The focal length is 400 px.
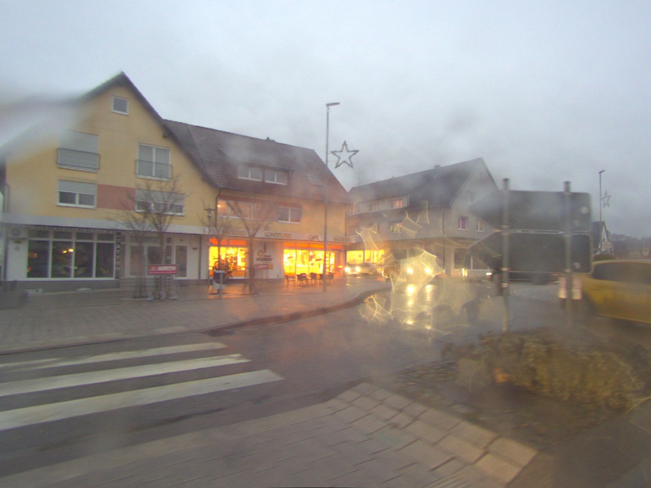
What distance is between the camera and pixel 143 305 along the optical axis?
10.9 m

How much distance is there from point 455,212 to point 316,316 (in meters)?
35.4

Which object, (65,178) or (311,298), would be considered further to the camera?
(65,178)

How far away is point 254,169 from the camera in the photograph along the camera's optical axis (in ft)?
100

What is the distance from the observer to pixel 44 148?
22.1 metres

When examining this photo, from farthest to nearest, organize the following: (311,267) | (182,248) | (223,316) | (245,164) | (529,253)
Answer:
(311,267) → (245,164) → (182,248) → (223,316) → (529,253)

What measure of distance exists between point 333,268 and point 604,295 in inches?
1010

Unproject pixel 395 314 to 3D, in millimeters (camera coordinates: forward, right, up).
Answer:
(10282, 1788, -1727)

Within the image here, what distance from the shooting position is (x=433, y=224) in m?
43.0

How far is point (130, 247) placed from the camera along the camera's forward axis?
25.2 meters

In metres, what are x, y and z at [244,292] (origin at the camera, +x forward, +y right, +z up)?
(16.33, -3.32, -1.90)

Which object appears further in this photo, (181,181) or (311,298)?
(181,181)

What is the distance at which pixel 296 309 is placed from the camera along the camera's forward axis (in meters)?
10.1

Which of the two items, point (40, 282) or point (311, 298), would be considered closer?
point (311, 298)

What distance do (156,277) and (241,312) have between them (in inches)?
239

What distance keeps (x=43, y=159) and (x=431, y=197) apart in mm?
34566

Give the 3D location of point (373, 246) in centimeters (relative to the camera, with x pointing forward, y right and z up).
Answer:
(5072, 606, -29)

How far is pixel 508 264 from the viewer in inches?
187

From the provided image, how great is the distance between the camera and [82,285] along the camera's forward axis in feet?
75.6

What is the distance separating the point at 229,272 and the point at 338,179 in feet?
45.1

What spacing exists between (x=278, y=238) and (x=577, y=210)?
26700 millimetres

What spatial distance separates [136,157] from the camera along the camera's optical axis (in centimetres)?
2505

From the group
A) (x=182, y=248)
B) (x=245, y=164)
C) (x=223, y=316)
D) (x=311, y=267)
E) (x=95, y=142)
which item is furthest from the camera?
(x=311, y=267)
